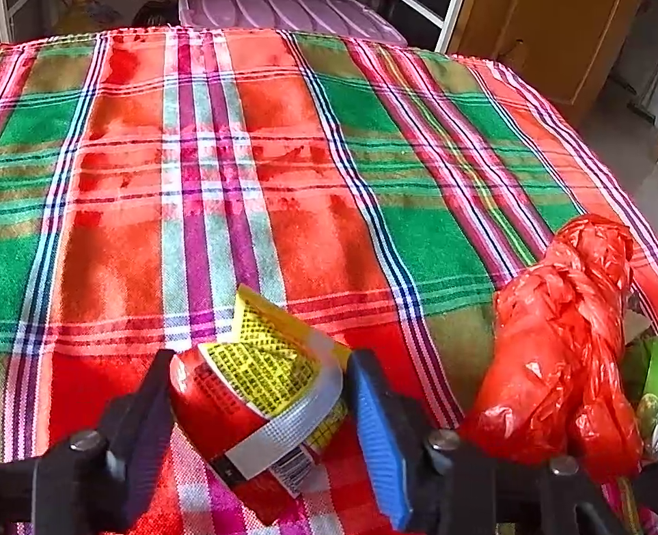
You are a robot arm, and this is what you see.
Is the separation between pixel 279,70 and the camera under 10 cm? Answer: No
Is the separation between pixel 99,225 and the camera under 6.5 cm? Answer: No
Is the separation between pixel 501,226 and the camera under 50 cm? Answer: Yes
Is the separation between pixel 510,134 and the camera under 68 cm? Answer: Yes
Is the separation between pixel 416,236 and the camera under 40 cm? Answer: Yes
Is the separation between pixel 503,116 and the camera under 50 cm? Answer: Yes
